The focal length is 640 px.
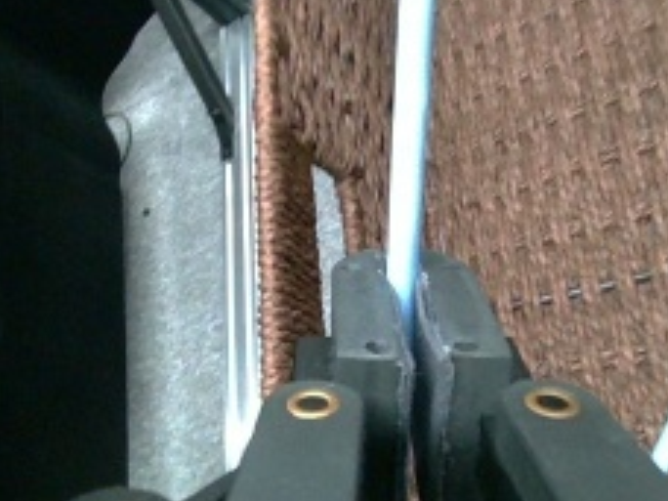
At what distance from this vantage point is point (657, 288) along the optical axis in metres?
0.226

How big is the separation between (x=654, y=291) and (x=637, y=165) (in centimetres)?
5.0

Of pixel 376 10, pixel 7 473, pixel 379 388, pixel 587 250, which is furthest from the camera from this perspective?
pixel 7 473

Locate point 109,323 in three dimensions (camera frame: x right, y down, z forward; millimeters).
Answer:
(-408, 134, 1152)

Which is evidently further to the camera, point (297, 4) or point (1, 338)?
point (1, 338)

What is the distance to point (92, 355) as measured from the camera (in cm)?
109.9

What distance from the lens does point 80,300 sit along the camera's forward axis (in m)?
1.105

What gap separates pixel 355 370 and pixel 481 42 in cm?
24.9

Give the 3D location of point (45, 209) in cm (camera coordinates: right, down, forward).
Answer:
(-49.1, -6.9, 107.9)

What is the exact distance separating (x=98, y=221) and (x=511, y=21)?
1.035 metres

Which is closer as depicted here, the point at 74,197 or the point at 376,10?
the point at 376,10

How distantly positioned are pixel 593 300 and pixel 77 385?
3.268 feet

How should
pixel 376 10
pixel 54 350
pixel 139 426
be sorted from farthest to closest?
pixel 139 426
pixel 54 350
pixel 376 10

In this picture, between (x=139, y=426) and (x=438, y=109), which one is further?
(x=139, y=426)

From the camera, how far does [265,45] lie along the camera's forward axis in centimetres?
19.8

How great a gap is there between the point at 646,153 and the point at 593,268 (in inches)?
1.90

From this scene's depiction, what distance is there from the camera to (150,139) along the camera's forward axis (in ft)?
4.346

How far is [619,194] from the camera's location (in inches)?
9.57

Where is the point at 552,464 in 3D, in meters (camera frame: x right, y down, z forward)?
(0.021, 0.021, 0.062)

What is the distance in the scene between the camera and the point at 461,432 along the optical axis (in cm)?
8.0

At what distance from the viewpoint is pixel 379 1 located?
0.286m

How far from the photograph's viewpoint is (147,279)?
1220 millimetres

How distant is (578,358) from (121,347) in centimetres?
105.4
